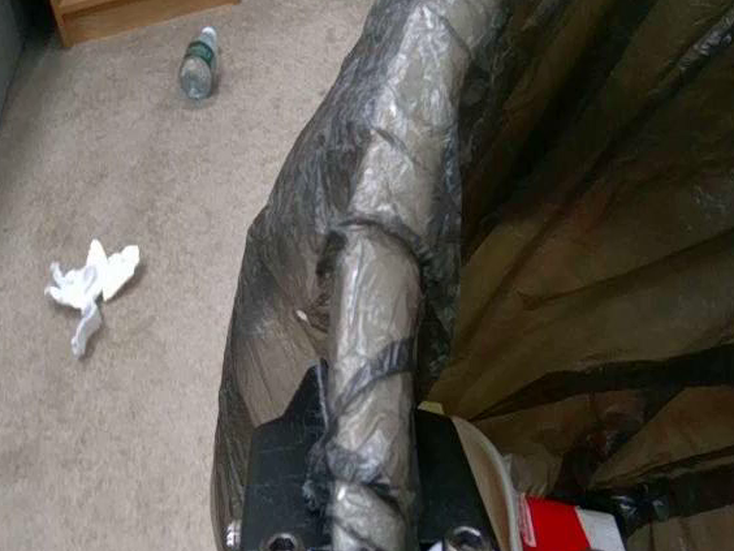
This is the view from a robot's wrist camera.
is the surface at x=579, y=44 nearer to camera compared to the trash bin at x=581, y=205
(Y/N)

Y.

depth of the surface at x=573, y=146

I'd estimate 21.0cm.

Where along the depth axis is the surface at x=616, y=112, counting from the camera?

Maybe 20.4cm.

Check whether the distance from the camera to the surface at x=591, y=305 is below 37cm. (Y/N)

Y.

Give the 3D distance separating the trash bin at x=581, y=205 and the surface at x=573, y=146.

It's about 2.2cm.

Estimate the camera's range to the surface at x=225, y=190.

87.9cm or so.

